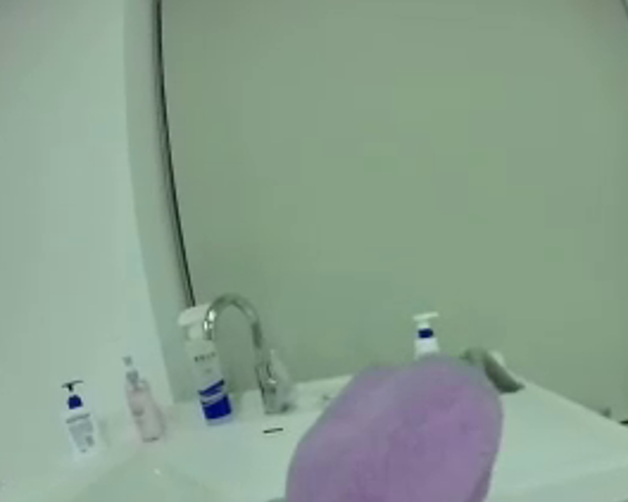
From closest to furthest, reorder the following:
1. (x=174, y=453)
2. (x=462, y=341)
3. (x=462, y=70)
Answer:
1. (x=174, y=453)
2. (x=462, y=341)
3. (x=462, y=70)

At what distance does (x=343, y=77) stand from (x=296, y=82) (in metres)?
0.127

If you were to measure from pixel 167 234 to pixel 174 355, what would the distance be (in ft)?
1.061

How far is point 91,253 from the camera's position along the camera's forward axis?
2.768 ft

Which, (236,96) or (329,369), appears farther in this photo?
(236,96)

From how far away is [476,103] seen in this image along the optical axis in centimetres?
98.0

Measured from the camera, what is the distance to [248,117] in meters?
1.029

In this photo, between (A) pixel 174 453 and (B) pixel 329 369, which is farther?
(B) pixel 329 369

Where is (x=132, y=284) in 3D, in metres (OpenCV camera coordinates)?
(-0.423, 0.058, 0.819)

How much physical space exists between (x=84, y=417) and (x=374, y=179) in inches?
34.69

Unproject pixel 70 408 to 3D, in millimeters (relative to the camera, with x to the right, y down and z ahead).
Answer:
(-515, 282, 630)

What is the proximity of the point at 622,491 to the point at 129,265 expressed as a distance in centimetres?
97.0

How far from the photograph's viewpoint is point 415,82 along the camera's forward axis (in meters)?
1.001

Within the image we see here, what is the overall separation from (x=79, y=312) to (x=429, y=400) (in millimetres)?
960

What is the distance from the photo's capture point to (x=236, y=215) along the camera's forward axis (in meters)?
0.998

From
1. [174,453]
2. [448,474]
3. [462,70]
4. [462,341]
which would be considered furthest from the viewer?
[462,70]

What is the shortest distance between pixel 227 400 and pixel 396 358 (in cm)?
46.8

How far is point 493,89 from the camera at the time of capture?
0.982 metres

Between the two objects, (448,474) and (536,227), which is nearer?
(448,474)

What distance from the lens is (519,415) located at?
43.1 cm

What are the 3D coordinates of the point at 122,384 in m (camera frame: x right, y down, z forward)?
(-0.459, 0.282, 0.765)

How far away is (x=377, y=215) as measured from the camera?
96.6 centimetres

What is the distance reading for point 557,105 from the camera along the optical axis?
0.963 metres
